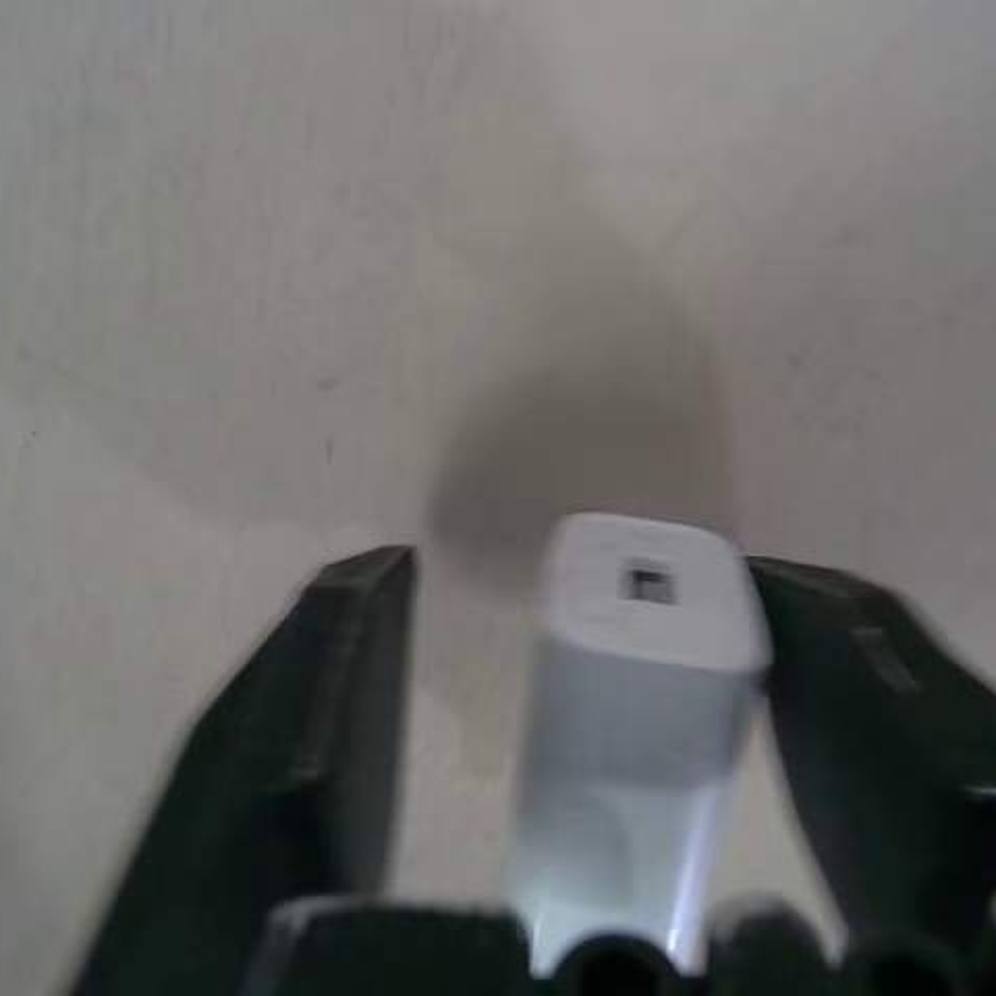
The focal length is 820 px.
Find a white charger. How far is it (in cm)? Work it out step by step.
Position in the image: (640, 708)
Edge pixels: (525, 735), (736, 760)
Span in the image = sqrt((736 - 525)^2 + (760 - 735)^2) = 212 px
Actual span ≈ 2.2 cm
Distance = focal length * actual span / span in the image = 820 * 2.2 / 212 = 8.5 cm
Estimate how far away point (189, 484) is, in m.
0.122
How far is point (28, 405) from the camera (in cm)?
12.2
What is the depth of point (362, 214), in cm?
10.5
